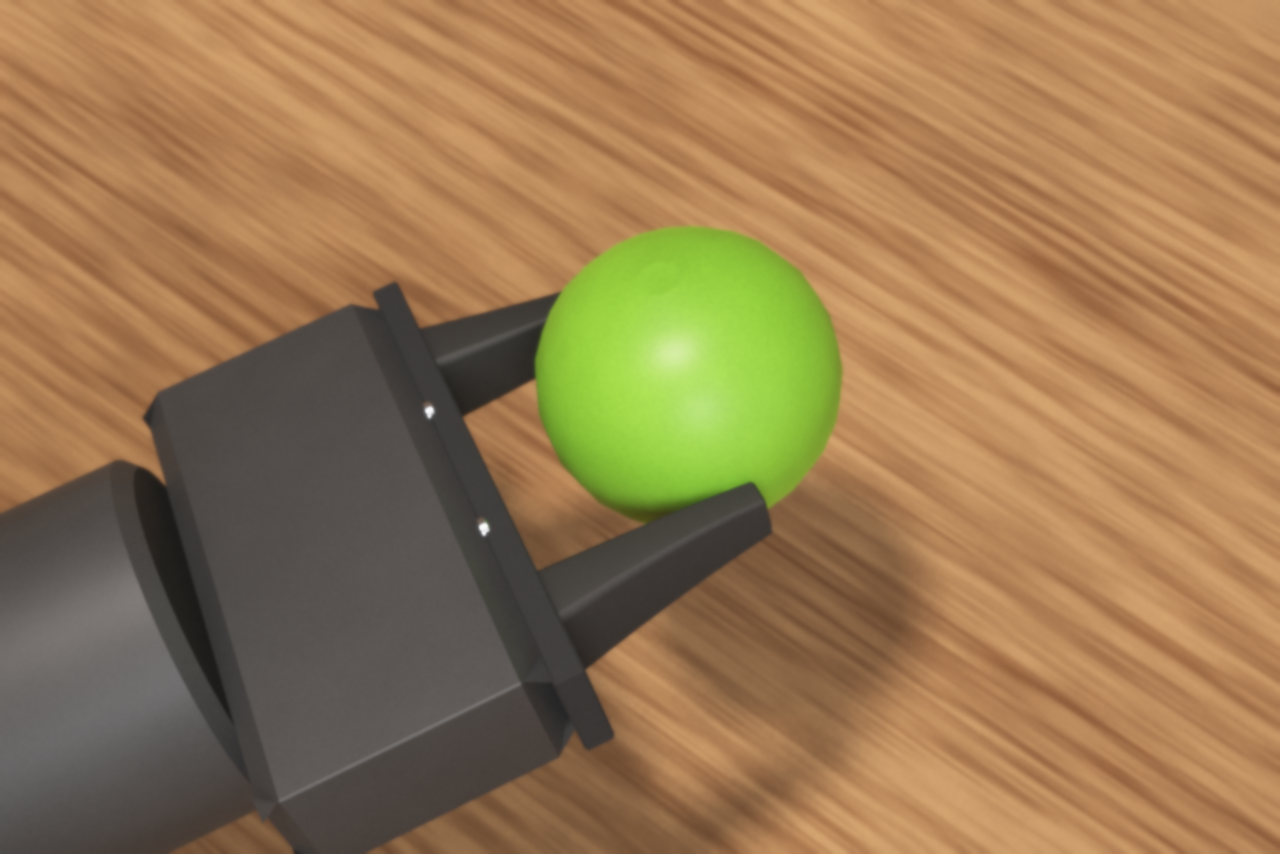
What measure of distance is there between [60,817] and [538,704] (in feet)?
0.278

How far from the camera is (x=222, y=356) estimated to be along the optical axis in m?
0.466

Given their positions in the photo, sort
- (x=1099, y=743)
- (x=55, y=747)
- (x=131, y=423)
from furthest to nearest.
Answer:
(x=131, y=423)
(x=1099, y=743)
(x=55, y=747)

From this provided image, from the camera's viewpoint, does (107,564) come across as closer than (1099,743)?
Yes

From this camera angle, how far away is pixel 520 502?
1.465 ft

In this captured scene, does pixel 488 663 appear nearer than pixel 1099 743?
Yes

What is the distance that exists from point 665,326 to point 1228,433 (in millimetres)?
202

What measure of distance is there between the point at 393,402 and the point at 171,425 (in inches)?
1.90

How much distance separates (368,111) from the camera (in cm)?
48.7

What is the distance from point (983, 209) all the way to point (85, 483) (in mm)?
260

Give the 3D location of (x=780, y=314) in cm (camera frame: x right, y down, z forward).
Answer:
(2.6, -2.1, 30.7)

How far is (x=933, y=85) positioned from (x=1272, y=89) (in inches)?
3.68

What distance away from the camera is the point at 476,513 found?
1.021ft

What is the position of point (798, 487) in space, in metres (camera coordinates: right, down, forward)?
(0.042, 0.016, 0.442)

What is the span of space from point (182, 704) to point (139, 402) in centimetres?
19.3

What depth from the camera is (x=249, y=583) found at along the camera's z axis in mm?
310

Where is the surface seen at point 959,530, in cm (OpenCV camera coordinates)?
(8.3, 2.7, 43.5)

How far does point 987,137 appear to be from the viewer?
47.0cm

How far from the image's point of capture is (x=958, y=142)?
0.470m

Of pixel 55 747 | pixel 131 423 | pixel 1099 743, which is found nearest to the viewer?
pixel 55 747

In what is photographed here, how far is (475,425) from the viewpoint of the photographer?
454mm

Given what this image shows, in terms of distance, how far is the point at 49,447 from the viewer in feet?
1.515

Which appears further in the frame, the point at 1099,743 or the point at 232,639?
the point at 1099,743
